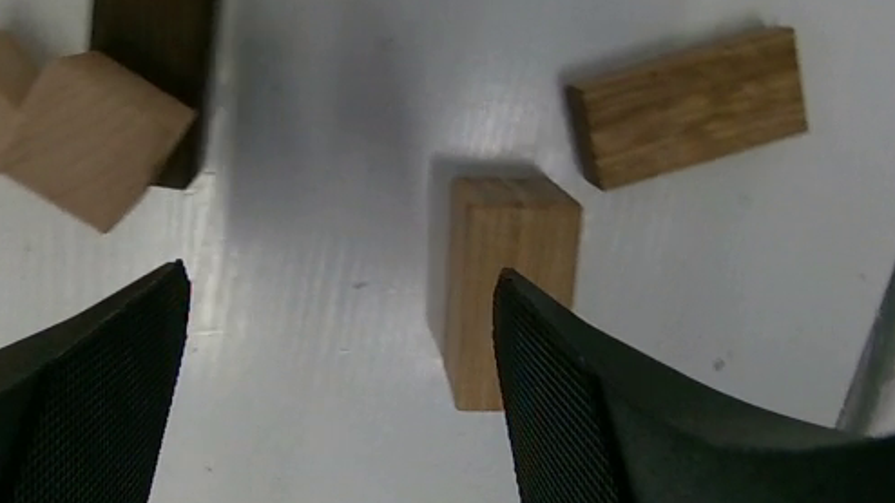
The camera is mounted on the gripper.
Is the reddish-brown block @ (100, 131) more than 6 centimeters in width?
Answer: no
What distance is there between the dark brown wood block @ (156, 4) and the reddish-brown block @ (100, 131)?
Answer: 4.1 centimeters
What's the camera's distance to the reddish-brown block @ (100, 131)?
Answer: 15.5 centimeters
